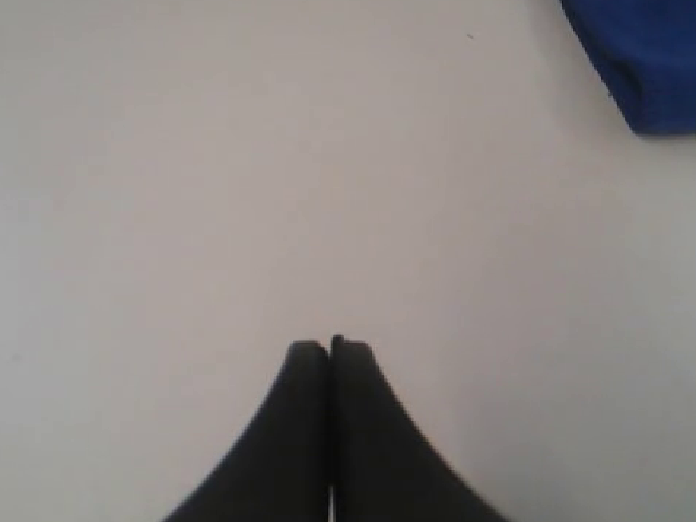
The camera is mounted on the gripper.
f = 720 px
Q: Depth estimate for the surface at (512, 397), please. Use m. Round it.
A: 0.25
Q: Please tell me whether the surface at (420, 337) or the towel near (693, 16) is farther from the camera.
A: towel near (693, 16)
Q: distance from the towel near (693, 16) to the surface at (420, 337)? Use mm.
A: 233
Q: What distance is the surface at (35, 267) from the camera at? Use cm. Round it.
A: 31
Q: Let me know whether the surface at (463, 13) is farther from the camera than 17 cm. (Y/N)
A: Y.
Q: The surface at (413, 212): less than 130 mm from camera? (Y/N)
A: N.
